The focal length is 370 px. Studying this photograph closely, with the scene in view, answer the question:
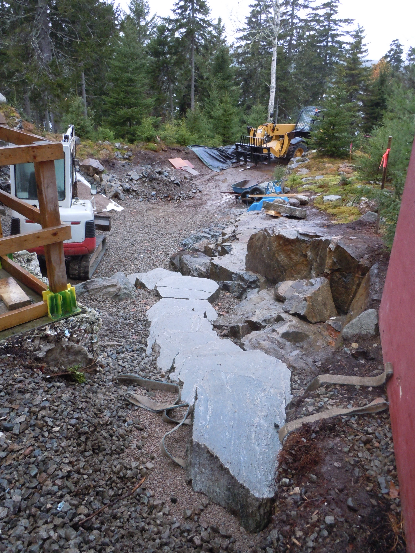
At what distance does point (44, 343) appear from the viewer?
3.12m

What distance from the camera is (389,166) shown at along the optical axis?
24.8 ft

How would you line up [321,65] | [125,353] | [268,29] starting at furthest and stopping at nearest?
[321,65], [268,29], [125,353]

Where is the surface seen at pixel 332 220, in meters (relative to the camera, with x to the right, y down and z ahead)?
(2.70, -1.21, 7.89)

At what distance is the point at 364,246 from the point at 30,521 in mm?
5339

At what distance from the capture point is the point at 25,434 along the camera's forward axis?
2.58 meters

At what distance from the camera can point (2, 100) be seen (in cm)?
1557

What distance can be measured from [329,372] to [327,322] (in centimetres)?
163

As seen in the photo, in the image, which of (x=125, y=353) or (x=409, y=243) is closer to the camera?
(x=409, y=243)

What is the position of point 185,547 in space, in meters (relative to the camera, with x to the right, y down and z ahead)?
(-0.14, 1.73, 2.34)

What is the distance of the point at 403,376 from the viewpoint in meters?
2.52

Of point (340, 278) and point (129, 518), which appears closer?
point (129, 518)

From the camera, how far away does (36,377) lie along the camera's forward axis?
9.86 feet

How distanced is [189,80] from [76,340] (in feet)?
95.8

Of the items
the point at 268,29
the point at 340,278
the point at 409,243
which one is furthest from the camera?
the point at 268,29

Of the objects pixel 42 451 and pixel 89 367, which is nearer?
pixel 42 451

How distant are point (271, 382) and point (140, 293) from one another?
3.94 meters

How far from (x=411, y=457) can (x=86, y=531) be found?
1986mm

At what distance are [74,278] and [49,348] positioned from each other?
4.68m

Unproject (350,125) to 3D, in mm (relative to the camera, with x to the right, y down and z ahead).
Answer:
(6923, -7308, 17672)

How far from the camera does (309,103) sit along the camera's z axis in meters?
35.3

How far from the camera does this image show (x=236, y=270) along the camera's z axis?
758 cm

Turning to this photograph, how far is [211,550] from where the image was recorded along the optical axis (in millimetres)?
2334
